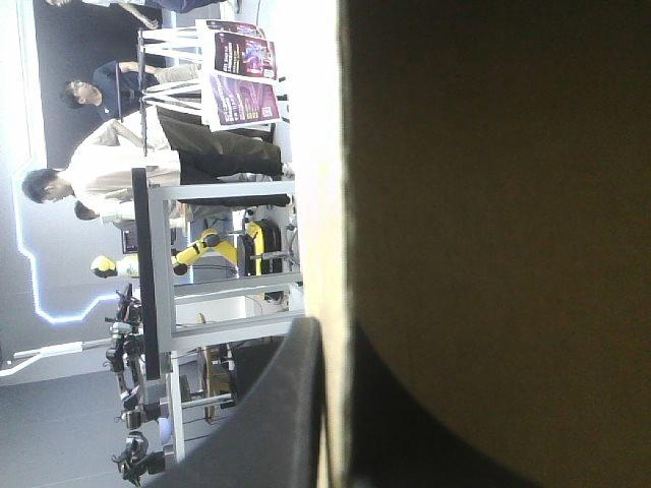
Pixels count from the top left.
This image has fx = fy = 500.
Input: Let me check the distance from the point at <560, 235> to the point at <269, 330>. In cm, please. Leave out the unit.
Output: 136
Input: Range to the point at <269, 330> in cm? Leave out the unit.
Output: 139
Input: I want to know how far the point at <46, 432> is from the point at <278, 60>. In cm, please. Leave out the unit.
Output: 237
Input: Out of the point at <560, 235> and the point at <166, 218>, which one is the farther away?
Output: point at <166, 218>
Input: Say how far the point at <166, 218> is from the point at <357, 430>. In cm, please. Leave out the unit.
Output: 128
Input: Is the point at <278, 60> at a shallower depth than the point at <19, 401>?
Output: yes
